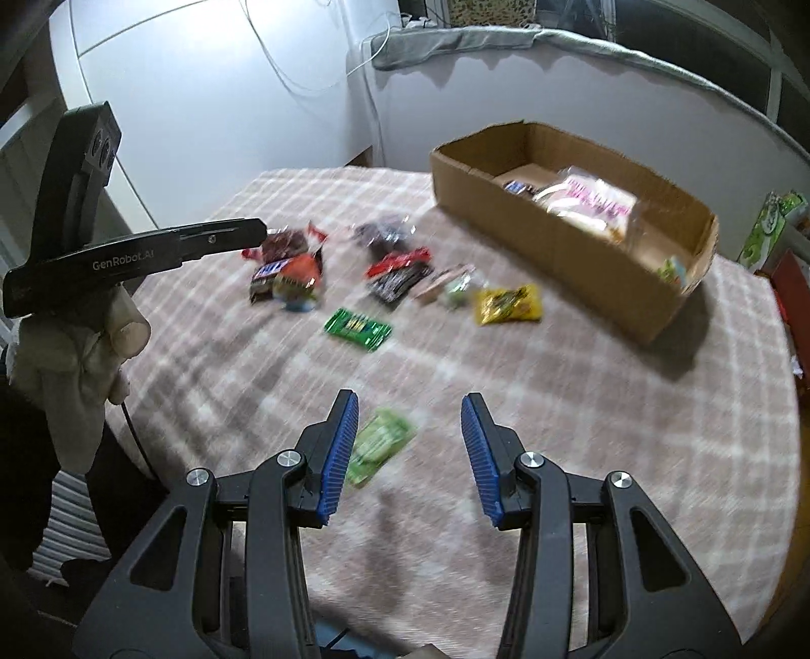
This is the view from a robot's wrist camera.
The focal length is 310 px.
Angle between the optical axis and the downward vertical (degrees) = 37
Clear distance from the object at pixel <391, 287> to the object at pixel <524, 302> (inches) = 2
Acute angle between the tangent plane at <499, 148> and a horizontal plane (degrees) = 79
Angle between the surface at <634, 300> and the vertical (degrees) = 5
